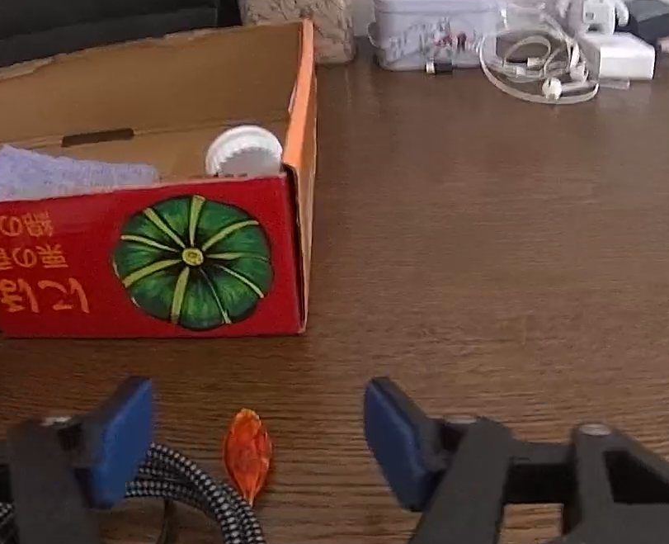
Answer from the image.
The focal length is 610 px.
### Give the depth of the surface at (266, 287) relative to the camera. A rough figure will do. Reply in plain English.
In camera coordinates, the surface at (266, 287) has a depth of 22 cm.

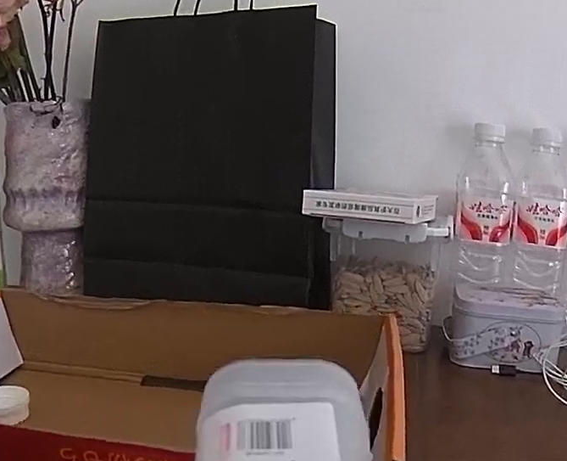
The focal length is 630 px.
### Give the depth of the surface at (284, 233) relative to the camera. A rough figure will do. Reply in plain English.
In camera coordinates, the surface at (284, 233) has a depth of 61 cm.

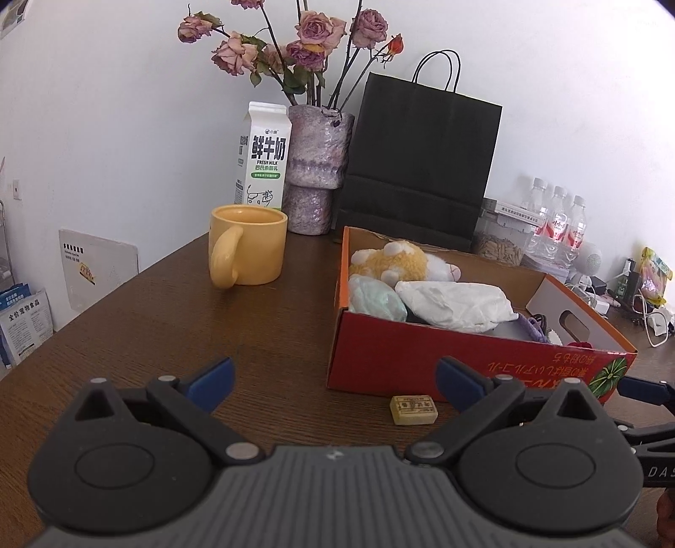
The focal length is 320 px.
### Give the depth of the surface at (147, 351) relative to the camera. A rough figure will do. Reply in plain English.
In camera coordinates, the surface at (147, 351) has a depth of 22 cm.

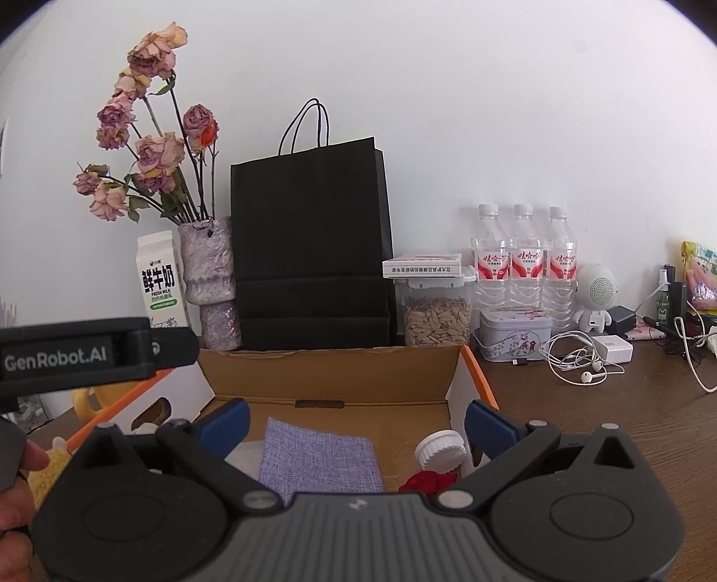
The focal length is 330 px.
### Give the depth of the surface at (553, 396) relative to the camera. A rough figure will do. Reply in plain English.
In camera coordinates, the surface at (553, 396) has a depth of 34 cm.

